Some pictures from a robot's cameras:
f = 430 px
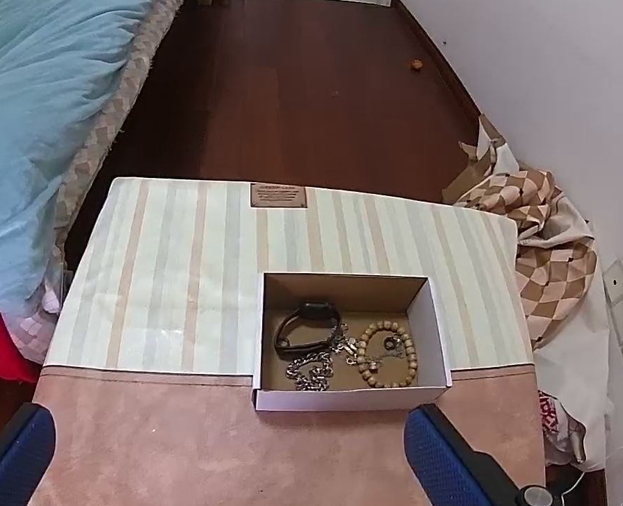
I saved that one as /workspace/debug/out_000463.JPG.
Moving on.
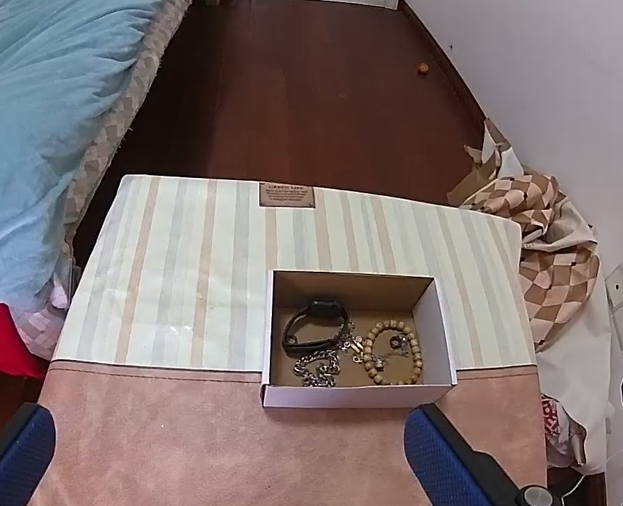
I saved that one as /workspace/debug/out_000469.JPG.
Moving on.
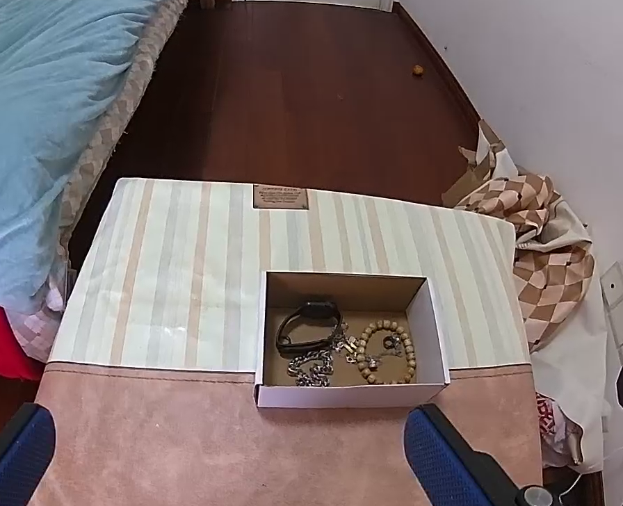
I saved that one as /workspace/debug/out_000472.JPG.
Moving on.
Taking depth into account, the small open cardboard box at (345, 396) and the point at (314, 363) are 0.065 metres apart.
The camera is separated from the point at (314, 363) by 0.435 metres.
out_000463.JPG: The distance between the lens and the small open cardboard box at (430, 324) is 0.420 metres.
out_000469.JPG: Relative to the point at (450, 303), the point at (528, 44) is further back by 0.612 metres.
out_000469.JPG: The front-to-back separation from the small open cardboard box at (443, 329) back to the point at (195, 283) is 0.072 metres.
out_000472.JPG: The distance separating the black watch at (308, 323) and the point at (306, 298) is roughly 0.030 metres.
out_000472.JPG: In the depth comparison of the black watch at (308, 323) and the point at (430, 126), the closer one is the black watch at (308, 323).
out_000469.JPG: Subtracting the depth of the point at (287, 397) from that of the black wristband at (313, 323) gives 0.093 metres.
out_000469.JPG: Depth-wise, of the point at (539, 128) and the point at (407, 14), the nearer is the point at (539, 128).
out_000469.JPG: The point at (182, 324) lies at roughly 0.446 metres from the camera.
